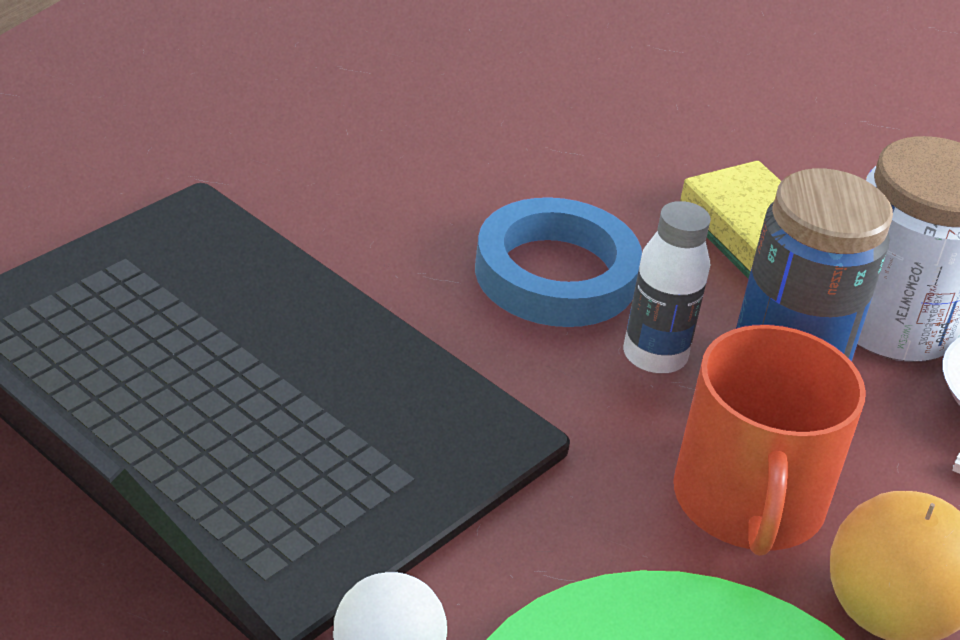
straight-line distance the laptop near 253,410 to the mug near 761,458: 11.6 in.
the bottle near 669,290 depth from viewpoint: 38.6 in.
depth of the laptop near 253,410: 37.1 in.
